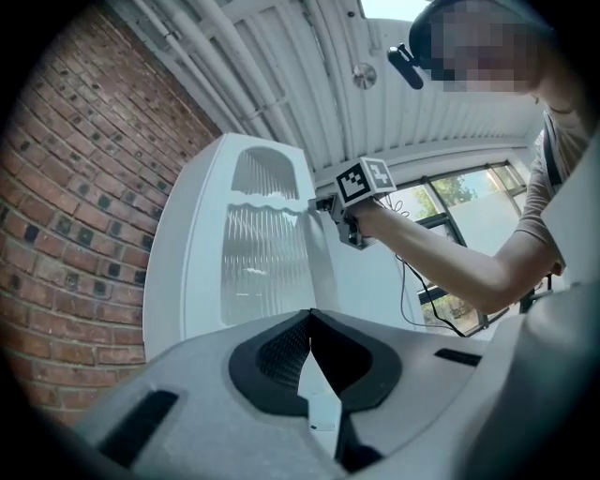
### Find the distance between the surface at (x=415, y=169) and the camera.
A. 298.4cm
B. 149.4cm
B.

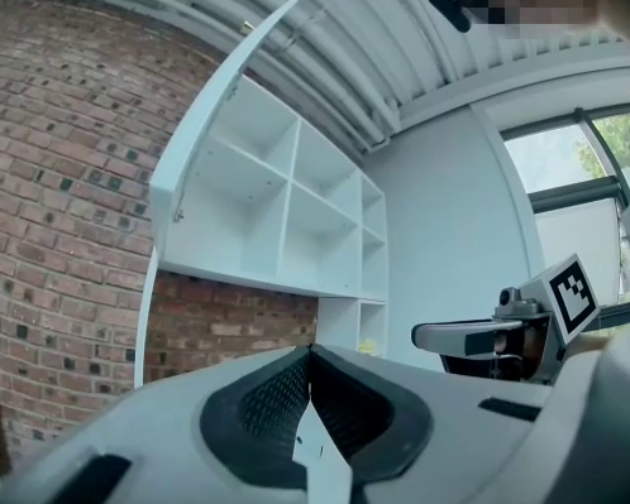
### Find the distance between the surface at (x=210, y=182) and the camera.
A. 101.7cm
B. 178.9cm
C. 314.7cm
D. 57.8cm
D.

